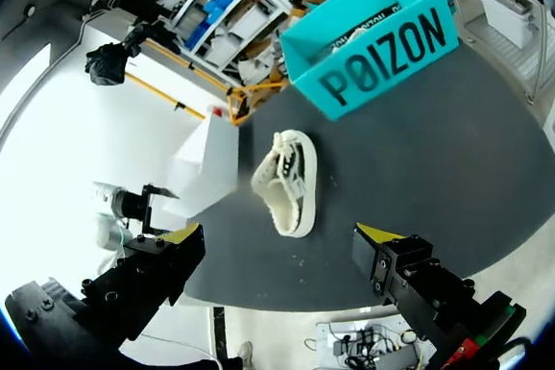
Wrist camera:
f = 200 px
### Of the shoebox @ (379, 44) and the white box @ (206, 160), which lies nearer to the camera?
The shoebox

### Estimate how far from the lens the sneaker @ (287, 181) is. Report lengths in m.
0.391 m

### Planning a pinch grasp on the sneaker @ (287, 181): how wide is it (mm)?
143 mm

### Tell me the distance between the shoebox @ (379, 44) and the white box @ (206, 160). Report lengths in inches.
22.2 in

